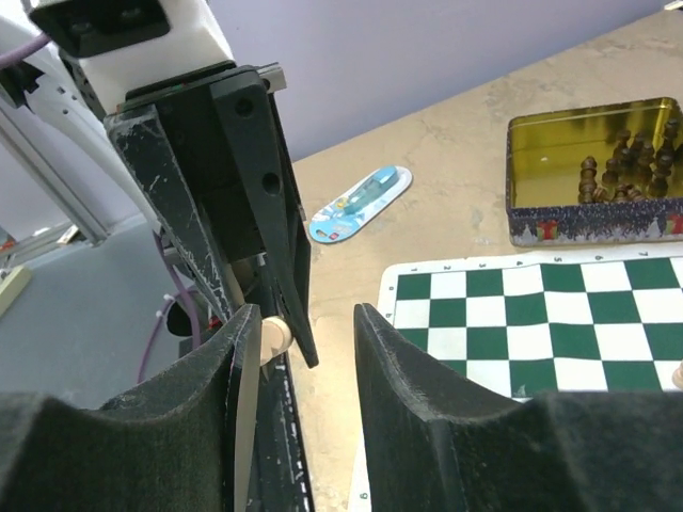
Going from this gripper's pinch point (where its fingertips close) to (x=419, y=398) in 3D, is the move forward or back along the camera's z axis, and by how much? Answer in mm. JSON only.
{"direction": "back", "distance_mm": 76}

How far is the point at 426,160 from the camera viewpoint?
677 mm

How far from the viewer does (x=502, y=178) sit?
1.971 ft

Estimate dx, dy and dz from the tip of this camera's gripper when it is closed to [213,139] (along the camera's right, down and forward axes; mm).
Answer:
(-42, -66, 42)

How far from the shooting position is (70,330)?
64.1cm

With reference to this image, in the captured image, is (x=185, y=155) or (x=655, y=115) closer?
(x=185, y=155)

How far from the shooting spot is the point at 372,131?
2.546 ft

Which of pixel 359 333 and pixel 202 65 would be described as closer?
pixel 359 333

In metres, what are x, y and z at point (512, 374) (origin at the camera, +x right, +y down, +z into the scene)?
(0.150, 0.105, 0.416)

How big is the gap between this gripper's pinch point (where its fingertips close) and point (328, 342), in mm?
363

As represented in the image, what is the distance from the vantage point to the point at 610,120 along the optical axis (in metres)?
0.55

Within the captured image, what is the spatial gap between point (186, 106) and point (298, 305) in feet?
0.31

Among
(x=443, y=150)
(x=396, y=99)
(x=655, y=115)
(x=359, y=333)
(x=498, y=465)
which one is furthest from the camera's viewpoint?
(x=396, y=99)

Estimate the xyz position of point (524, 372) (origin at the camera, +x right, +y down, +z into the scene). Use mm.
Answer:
(160, 103, 415)

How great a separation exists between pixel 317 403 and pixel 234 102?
13.50 inches

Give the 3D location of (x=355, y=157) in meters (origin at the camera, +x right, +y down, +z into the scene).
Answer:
(0.021, -0.155, 0.737)

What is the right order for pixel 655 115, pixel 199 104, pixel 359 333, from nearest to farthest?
pixel 359 333, pixel 199 104, pixel 655 115

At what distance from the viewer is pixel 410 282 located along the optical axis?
52.5cm

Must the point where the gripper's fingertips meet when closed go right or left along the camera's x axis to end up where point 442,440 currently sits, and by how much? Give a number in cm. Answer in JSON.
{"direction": "right", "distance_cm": 2.2}

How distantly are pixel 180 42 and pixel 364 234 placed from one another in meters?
0.44

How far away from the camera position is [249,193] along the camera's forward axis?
0.640ft

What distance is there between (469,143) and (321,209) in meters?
0.23

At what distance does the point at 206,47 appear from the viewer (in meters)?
0.18

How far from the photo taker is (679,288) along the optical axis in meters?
0.43

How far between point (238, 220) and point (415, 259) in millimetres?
370

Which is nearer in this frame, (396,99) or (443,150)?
(443,150)

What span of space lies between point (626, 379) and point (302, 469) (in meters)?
0.28
